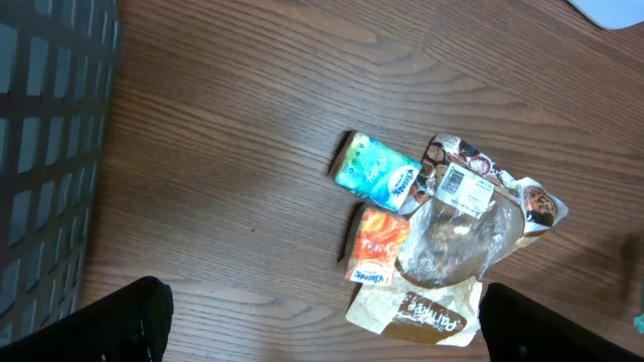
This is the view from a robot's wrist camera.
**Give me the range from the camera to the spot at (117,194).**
0.296m.

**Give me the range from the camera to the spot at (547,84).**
0.356m.

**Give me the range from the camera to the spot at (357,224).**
0.323m.

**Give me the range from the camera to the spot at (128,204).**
0.299m.

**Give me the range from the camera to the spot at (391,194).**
0.312m.

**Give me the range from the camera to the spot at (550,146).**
0.372m.

